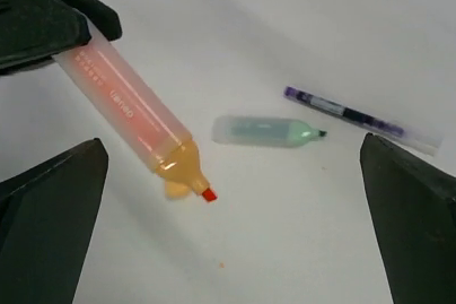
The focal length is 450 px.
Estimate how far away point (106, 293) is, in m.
0.377
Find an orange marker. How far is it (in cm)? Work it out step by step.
Location: (159, 138)
Edges: (122, 137), (162, 104)
Size in the image = √((162 - 122)² + (137 - 104)²) = 52 px
True size ≈ 2.2 cm
Distance = focal length × true size / size in the image = 450 × 2.2 / 52 = 19.0 cm
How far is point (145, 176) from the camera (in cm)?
41.7
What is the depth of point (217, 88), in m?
0.437
